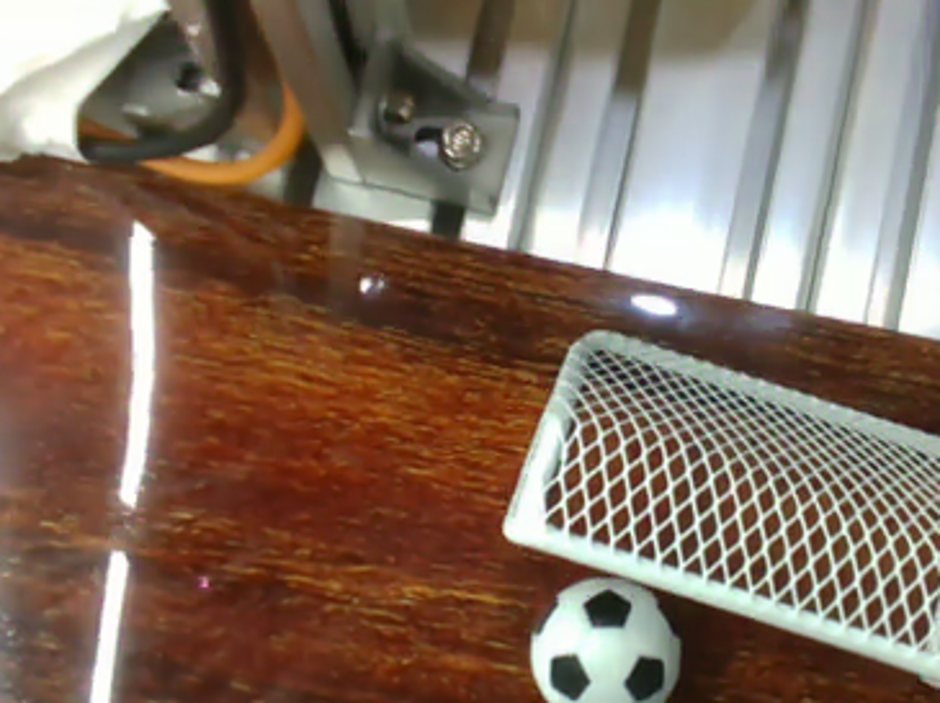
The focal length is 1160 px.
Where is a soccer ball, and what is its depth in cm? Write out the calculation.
Position in the image: (606, 647)
Edge pixels: (531, 652), (678, 652)
Span in pixels = 678 - 531 = 147 px
Real span: about 3.4 cm
Depth = focal length * real span / span in pixels = 1160 * 3.4 / 147 = 26.8 cm
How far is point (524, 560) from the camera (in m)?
0.297
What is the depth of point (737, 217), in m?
0.314
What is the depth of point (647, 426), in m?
0.298
